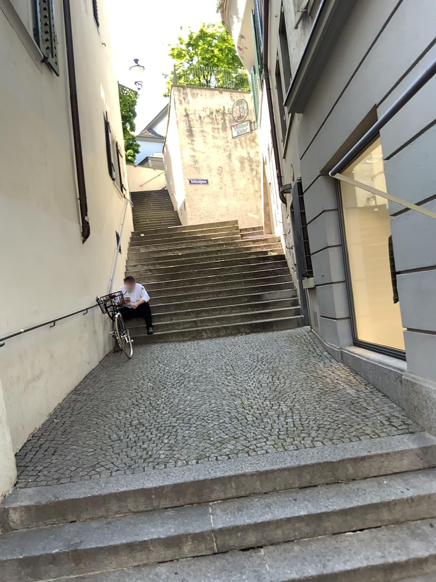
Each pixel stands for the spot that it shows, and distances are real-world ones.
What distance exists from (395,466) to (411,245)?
4.59 ft

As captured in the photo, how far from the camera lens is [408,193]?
308cm

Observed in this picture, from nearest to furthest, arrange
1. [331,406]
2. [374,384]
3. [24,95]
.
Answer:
[331,406], [374,384], [24,95]

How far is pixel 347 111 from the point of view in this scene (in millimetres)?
4043

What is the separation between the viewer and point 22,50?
4578 mm

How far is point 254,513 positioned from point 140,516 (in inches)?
25.9

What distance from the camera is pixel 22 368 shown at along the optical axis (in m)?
3.85

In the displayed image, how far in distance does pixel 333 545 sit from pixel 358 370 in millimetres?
2325

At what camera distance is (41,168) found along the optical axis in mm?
4973

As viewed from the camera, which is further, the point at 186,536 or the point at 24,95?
the point at 24,95

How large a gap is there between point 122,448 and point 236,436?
0.82 meters

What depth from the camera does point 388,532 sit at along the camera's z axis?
2.57 metres

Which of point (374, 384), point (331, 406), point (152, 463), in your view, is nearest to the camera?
point (152, 463)

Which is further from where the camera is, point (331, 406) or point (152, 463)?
point (331, 406)

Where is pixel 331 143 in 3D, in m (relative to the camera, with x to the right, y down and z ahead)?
(1.06, -1.38, 4.57)

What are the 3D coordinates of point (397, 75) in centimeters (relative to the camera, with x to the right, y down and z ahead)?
(110, -132, 299)

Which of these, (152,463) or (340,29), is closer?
(152,463)

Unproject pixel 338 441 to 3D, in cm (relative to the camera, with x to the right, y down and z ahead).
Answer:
(78, 99, 318)

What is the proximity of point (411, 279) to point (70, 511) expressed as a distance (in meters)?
2.59

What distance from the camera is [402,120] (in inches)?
118

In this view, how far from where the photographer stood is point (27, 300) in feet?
13.9

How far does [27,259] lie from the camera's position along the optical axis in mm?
4359

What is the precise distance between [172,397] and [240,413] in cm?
92
